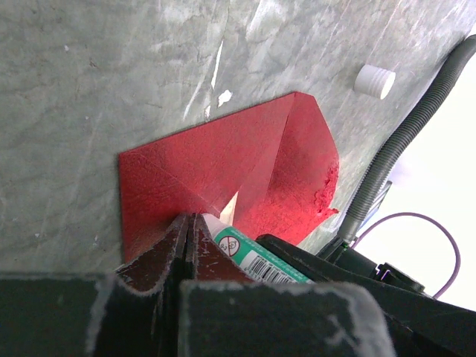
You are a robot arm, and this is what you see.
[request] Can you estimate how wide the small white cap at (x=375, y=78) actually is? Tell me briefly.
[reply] The small white cap at (x=375, y=78): about 1.0 in.
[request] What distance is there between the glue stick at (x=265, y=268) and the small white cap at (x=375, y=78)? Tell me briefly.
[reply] Best guess: 6.8 in.
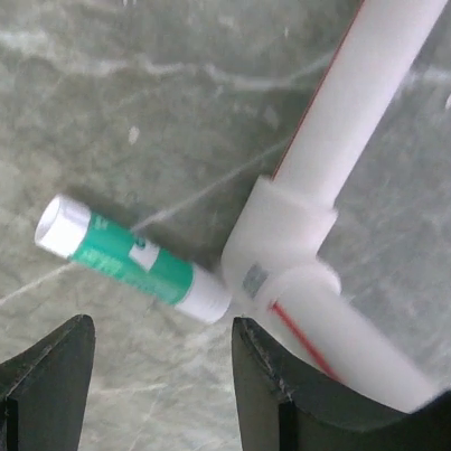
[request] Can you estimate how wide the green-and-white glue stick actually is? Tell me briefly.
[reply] The green-and-white glue stick: about 0.7 in.
